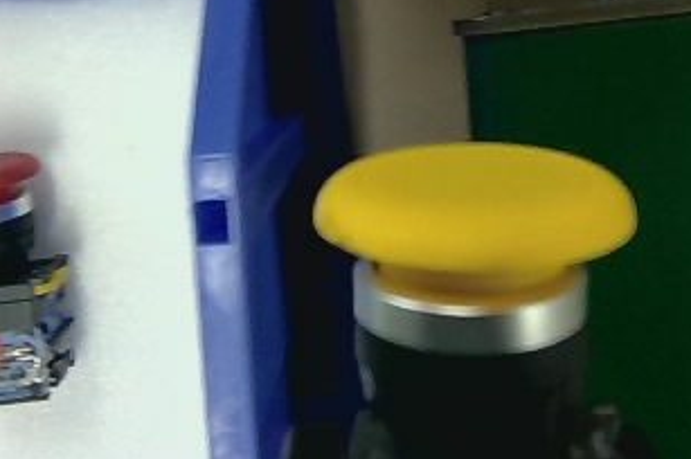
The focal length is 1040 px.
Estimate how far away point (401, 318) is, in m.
0.127
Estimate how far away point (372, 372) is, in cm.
13.4
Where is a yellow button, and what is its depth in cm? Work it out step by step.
Pixel: (487, 214)
Opposite edges: (316, 217), (635, 217)
Apparent size = 635 - 316 = 319 px
Physical size ~ 4.2 cm
Depth = focal length * physical size / apparent size = 1040 * 4.2 / 319 = 13.7 cm
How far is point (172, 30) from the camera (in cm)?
34.8
